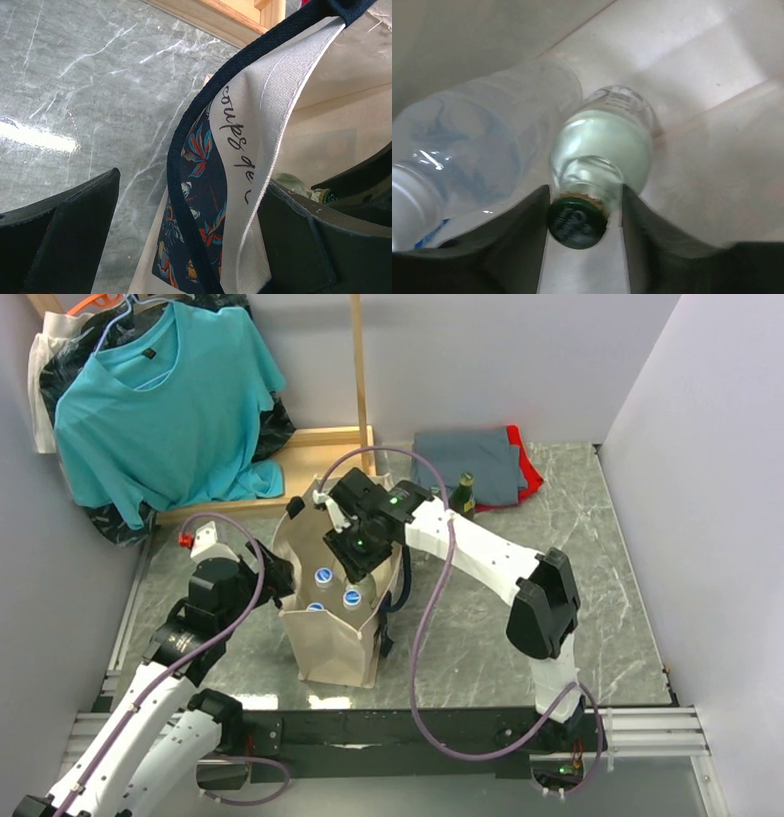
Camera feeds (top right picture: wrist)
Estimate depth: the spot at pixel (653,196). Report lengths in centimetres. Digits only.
22.0
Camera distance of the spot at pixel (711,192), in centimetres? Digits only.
18.0
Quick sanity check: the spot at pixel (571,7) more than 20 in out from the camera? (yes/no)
No.
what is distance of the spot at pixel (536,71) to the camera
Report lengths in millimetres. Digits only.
213
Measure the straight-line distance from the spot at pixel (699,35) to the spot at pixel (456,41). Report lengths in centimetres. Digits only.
18.2
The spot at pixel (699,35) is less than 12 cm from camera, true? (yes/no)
No.
